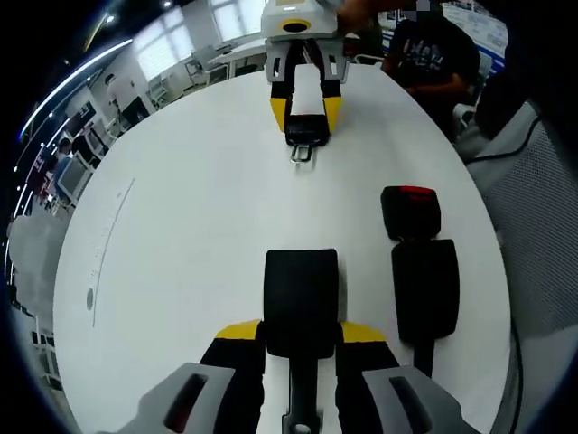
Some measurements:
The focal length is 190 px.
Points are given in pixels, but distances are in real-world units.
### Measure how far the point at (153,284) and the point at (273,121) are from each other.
Straight line: 0.269 metres.

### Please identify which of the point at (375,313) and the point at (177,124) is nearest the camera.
The point at (375,313) sits closer.

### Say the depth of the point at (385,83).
Somewhere near 0.299 metres.

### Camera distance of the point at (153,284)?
The depth is 0.159 metres.

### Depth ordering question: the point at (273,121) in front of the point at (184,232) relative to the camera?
No.

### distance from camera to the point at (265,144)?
Its depth is about 0.227 metres.

